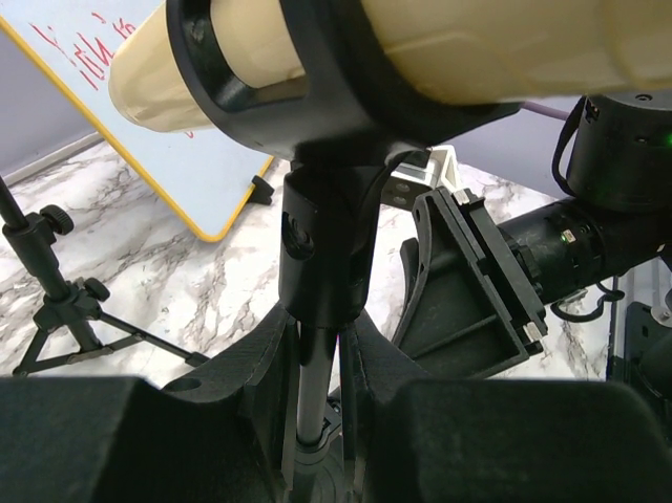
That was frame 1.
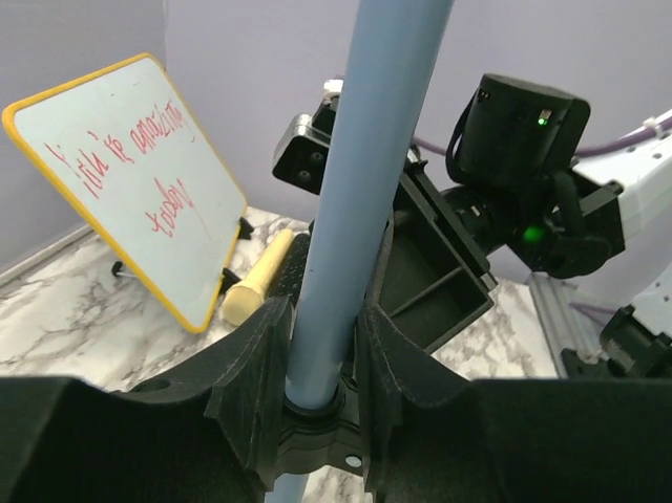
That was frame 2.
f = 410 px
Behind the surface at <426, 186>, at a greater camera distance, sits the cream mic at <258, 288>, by 11.6 in.
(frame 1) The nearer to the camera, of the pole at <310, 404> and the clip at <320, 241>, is the clip.
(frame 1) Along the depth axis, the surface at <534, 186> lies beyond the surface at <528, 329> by 17.6 in.
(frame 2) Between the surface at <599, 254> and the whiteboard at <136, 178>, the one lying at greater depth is the whiteboard at <136, 178>.
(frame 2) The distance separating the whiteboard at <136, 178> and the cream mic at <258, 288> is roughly 7.4 in.
